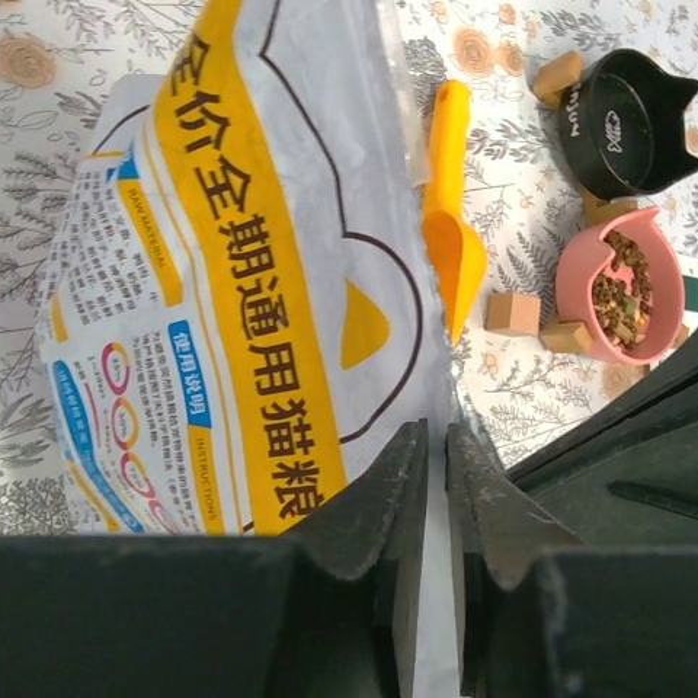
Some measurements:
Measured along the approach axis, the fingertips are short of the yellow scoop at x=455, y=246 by 25.1 centimeters.
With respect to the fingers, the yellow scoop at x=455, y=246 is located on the right.
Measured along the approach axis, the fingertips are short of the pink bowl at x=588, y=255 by 30.6 centimeters.
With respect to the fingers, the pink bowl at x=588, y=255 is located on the right.
